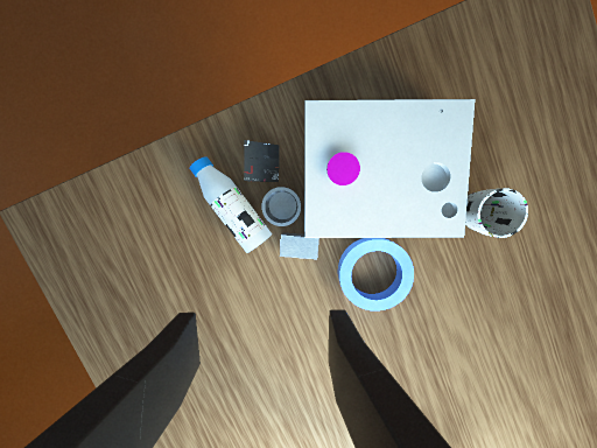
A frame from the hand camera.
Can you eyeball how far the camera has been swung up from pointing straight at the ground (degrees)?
7
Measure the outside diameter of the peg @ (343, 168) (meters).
0.041
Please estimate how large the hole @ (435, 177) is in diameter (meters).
0.037
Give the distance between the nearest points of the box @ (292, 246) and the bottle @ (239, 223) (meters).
0.013
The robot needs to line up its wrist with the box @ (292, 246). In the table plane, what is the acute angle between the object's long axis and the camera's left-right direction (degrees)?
5
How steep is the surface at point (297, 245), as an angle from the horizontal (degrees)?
0
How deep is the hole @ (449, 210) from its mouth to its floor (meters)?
0.009
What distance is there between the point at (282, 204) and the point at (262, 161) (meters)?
0.070
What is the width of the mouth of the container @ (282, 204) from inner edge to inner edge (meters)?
0.047
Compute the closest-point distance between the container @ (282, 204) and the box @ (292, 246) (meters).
0.014
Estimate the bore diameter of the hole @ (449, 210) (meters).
0.021
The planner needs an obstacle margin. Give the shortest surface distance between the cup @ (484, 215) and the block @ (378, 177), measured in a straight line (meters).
0.010
